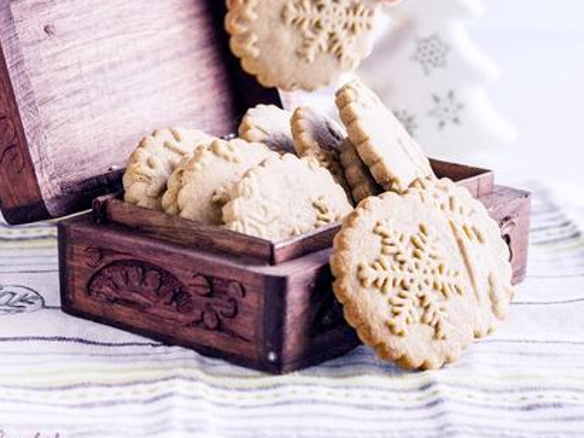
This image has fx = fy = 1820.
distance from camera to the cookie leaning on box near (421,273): 618 millimeters
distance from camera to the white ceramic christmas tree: 875 millimeters
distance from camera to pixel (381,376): 612 millimeters
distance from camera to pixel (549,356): 634 millimeters
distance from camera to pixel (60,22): 712 millimeters
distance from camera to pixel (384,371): 616 millimeters
